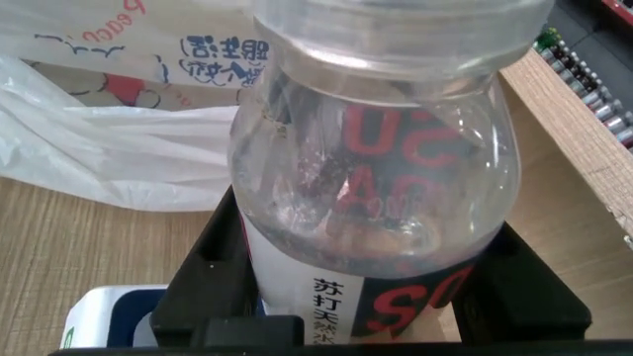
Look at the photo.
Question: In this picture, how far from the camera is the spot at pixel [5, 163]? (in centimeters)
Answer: 20.0 cm.

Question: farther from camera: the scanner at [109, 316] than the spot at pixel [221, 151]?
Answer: No.

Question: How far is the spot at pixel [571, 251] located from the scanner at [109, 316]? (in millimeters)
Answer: 320 mm.

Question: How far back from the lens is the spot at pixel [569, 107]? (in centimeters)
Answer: 20.7 cm.

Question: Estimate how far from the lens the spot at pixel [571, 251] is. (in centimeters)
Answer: 25.2 cm.

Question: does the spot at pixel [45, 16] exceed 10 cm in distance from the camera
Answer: Yes.

